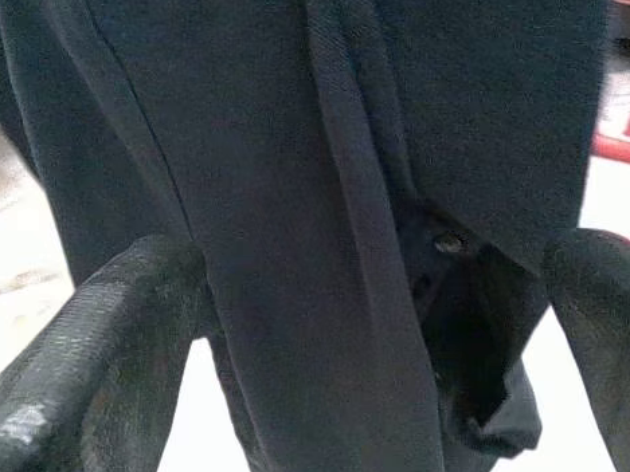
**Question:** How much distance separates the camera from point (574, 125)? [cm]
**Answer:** Somewhere near 10.6 cm.

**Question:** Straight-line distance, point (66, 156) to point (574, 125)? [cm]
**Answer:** The distance is about 15.6 cm.

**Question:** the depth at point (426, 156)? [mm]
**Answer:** Around 123 mm.

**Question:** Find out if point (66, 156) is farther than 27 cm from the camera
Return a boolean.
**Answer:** false

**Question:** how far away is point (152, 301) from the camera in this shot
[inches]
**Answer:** Point (152, 301) sits about 3.0 in away.

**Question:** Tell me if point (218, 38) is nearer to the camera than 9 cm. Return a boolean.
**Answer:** false

